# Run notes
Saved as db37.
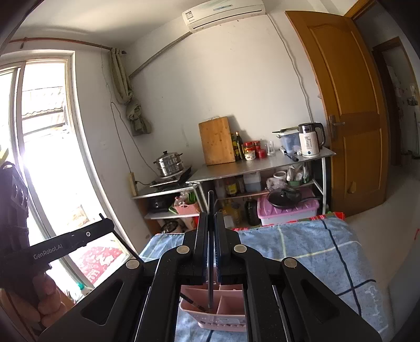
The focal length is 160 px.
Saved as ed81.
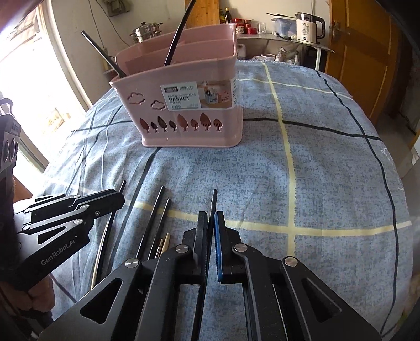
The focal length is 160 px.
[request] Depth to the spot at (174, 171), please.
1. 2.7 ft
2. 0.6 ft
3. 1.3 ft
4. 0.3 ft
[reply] 2.
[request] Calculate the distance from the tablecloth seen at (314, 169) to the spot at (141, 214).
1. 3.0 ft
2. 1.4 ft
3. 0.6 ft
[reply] 3.
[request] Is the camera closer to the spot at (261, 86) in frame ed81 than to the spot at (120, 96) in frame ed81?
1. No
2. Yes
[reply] 1.
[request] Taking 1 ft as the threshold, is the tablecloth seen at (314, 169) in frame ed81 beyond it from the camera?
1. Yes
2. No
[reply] 2.
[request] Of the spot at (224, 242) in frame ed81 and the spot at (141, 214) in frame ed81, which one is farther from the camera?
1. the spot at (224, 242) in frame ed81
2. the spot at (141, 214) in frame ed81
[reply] 2.
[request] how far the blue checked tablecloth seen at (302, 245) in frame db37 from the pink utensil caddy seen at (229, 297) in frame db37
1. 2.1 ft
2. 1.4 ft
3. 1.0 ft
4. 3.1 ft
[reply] 3.
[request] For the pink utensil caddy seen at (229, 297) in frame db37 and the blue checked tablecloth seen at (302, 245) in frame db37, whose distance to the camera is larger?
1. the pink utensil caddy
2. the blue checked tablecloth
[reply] 2.
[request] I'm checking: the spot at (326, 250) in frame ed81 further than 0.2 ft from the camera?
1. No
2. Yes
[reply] 2.
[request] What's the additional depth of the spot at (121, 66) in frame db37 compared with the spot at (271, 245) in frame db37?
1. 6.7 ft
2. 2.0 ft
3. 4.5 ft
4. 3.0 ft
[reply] 4.
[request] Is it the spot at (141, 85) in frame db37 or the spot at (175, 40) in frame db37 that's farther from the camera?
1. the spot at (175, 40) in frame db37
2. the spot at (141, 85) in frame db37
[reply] 2.
